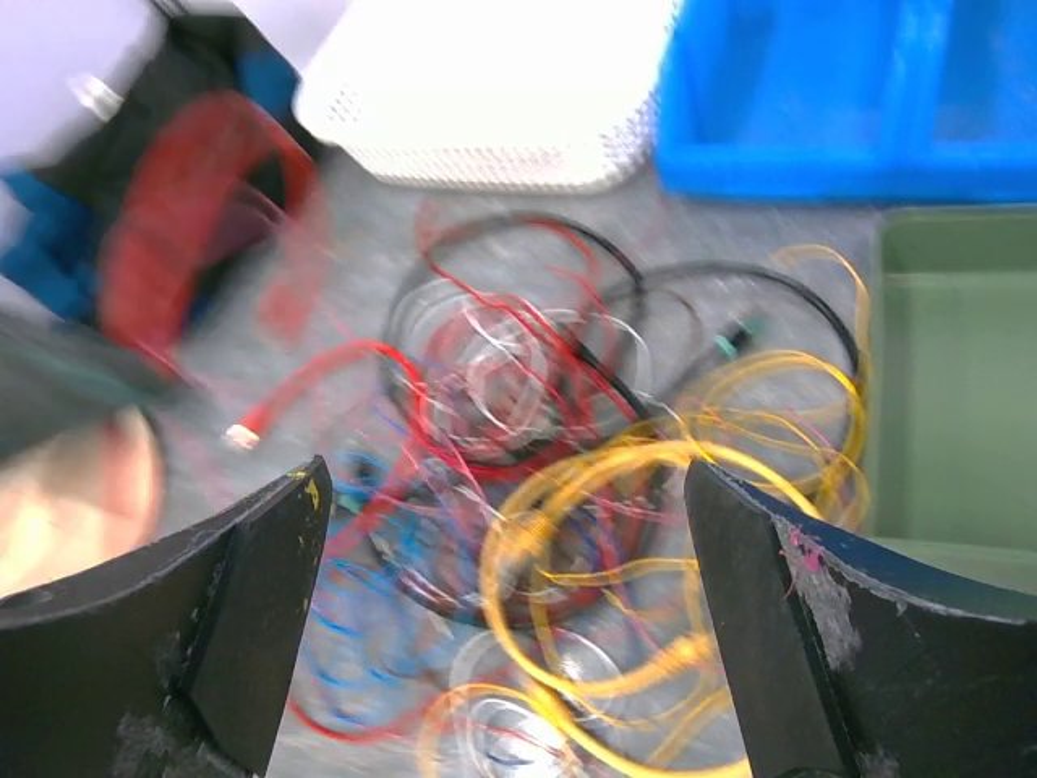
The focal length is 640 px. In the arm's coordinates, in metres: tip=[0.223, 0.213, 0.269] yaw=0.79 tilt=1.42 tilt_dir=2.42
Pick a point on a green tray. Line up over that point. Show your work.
Green tray: pixel (951, 446)
Spot straight below the gripper: (679, 643)
Gap right in the picture ≈ 0.160 m
Gap up in the picture ≈ 0.091 m
Picture right, in the arm's axes = (cos(yaw), sin(yaw)) = (cos(0.79), sin(0.79)) = (0.704, 0.710)
Picture up, in the arm's axes = (-sin(yaw), cos(yaw)) = (-0.710, 0.704)
Move = gap right · picture right + gap up · picture up = 0.160 · (0.704, 0.710) + 0.091 · (-0.710, 0.704) = (0.048, 0.178) m
New position = tip + move = (0.223, 0.213) + (0.048, 0.178) = (0.271, 0.391) m
Distance to move = √(0.048² + 0.178²) = 0.184 m
Already lined up (within 0.02 m)? 0.184 ≥ 0.02, so no
